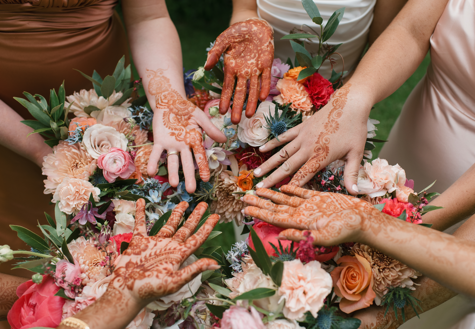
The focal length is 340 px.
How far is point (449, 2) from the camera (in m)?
0.587
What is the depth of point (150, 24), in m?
0.670
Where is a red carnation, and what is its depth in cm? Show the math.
Pixel: (318, 90)
Edge pixels: (313, 73), (323, 105)
Size in the image = √((323 − 313)² + (105 − 73)²) = 34 px
Actual size ≈ 5.4 cm
Distance = focal length × actual size ÷ size in the image = 340 × 5.4 ÷ 34 = 54.0 cm
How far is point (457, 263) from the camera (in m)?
0.374
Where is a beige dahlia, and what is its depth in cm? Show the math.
Pixel: (385, 271)
Edge pixels: (353, 246), (414, 289)
Size in the image = √((414 − 353)² + (289 − 246)²) = 75 px
Actual size ≈ 9.2 cm
Distance = focal length × actual size ÷ size in the image = 340 × 9.2 ÷ 75 = 41.7 cm
